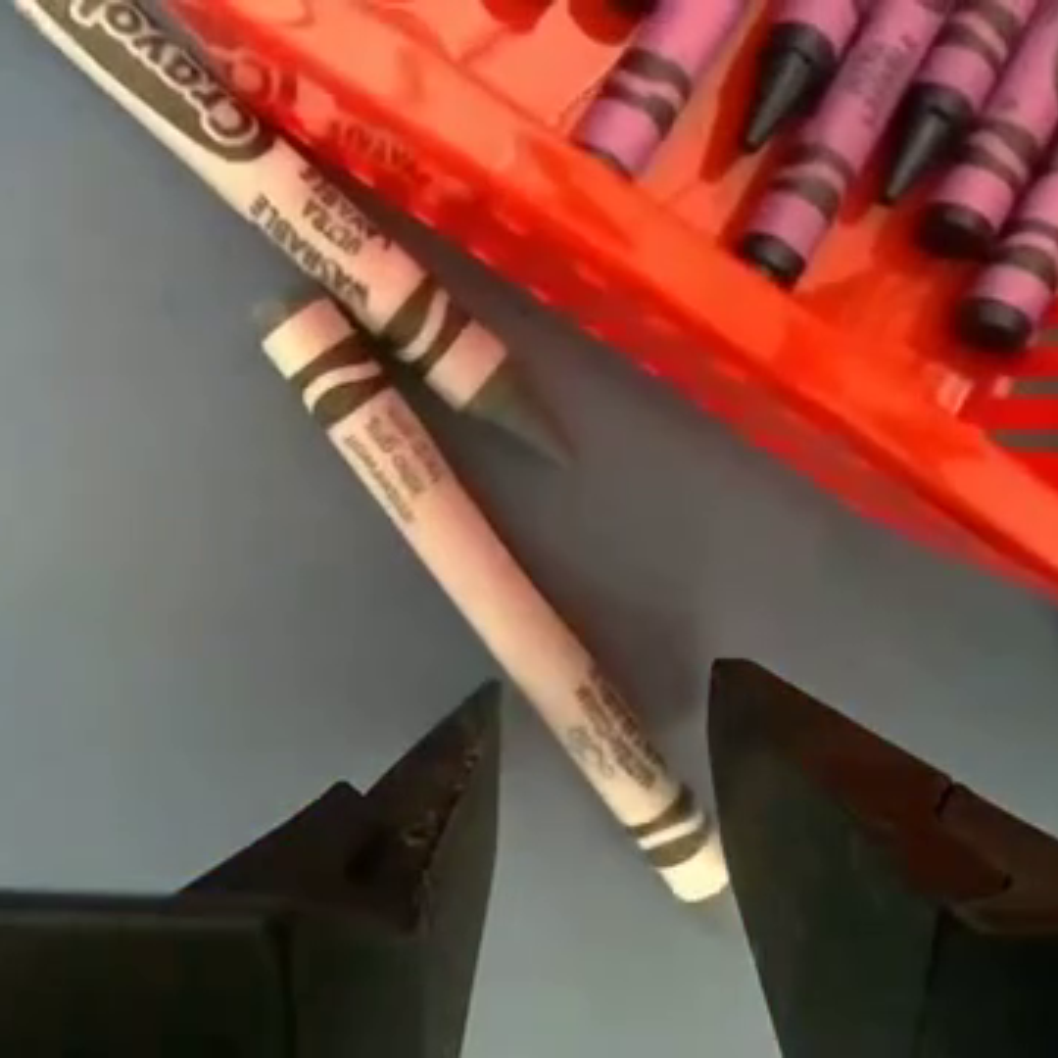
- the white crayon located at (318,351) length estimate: 8 cm
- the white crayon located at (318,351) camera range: 10 cm
